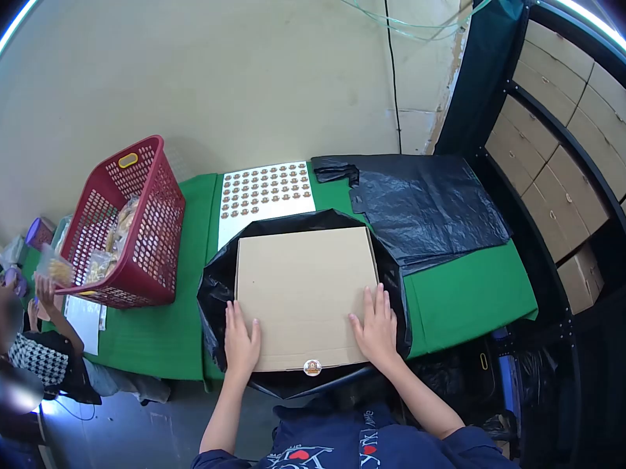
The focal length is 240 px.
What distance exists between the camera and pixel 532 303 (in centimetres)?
57.7

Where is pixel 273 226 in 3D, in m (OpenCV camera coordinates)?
(-0.103, -0.021, 0.626)

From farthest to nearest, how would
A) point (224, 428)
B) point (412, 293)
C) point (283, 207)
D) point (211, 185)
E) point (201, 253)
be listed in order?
point (211, 185) → point (283, 207) → point (201, 253) → point (412, 293) → point (224, 428)

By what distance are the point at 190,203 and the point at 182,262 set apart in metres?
0.288

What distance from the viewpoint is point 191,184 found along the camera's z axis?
3.196 feet

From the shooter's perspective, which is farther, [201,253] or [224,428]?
[201,253]

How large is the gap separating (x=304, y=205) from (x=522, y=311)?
2.960ft

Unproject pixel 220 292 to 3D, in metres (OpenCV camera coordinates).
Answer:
(-0.227, 0.143, 0.547)

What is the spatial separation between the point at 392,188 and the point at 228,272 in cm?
67.3

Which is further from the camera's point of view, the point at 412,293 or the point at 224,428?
the point at 412,293

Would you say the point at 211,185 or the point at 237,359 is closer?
the point at 237,359

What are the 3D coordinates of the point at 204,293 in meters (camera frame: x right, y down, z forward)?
(-0.271, 0.148, 0.544)

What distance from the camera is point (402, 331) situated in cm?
43.0

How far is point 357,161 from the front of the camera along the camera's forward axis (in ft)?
3.164

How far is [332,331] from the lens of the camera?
0.445 meters

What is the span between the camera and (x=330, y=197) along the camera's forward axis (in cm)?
88.8

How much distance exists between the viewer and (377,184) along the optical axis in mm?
897

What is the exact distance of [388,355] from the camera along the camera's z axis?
0.375 m

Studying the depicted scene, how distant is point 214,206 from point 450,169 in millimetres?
1059

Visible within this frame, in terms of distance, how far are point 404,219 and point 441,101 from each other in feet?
1.716

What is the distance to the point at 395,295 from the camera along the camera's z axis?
49.4 cm

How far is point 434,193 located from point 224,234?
2.719 feet

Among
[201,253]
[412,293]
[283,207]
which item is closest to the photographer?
[412,293]
